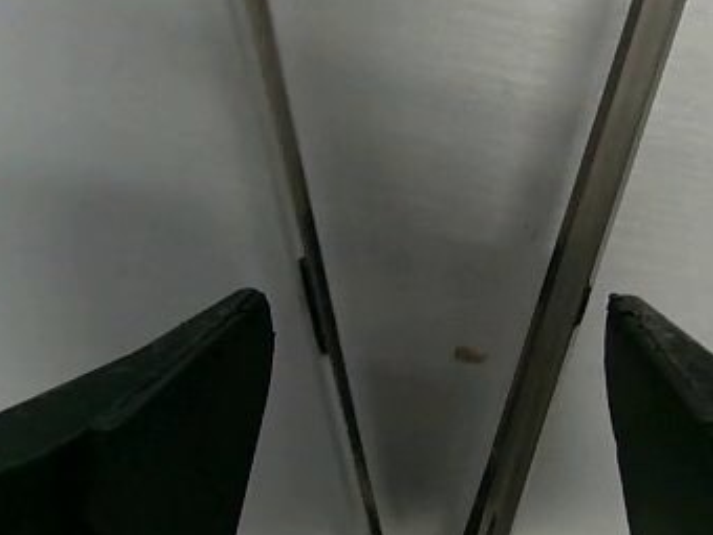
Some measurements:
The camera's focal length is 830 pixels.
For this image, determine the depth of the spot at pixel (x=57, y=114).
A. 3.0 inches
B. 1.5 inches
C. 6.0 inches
C.
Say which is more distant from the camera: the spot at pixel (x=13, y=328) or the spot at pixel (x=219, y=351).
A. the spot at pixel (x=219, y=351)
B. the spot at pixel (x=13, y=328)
B.
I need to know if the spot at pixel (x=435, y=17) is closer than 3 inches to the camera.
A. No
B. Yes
A.
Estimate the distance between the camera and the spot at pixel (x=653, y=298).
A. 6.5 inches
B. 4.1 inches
A.
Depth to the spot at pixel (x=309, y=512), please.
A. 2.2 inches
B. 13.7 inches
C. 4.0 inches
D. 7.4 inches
D.
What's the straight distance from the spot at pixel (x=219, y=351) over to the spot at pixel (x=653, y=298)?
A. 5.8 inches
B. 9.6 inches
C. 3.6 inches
C.
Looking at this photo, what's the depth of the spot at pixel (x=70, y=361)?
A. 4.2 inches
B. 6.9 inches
B.
